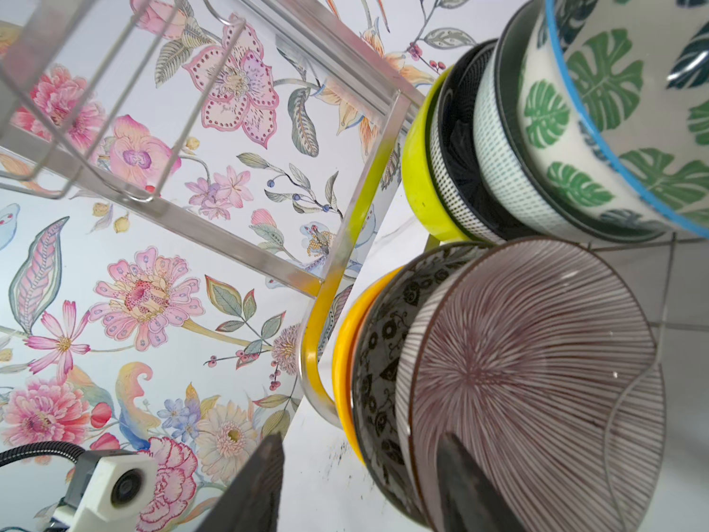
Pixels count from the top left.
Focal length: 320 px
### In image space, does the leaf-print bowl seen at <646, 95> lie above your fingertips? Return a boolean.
True

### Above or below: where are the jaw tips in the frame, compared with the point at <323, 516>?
Above

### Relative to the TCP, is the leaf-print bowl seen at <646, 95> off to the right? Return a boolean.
True

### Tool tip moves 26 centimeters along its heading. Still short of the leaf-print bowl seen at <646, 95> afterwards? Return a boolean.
False

